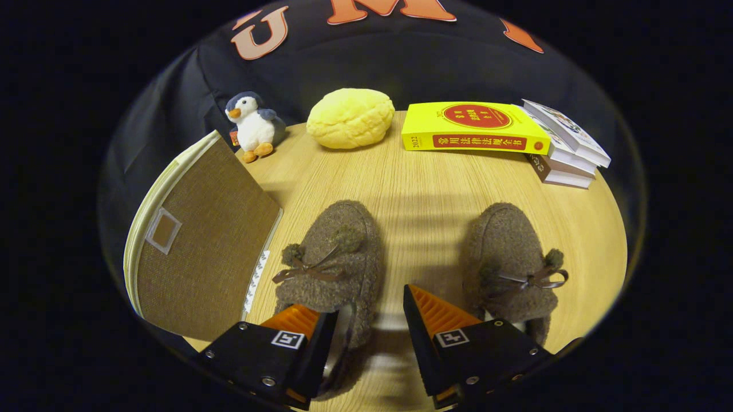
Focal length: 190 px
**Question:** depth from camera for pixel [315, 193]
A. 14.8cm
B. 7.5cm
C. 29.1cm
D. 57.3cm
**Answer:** C

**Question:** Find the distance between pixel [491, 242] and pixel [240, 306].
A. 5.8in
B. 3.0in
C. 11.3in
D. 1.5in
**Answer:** C

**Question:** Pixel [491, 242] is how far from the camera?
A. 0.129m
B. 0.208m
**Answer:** A

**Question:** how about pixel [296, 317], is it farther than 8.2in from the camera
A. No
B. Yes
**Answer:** A

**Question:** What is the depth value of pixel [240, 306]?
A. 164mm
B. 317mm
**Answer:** A

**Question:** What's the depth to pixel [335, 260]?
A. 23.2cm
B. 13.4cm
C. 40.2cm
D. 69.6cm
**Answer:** B

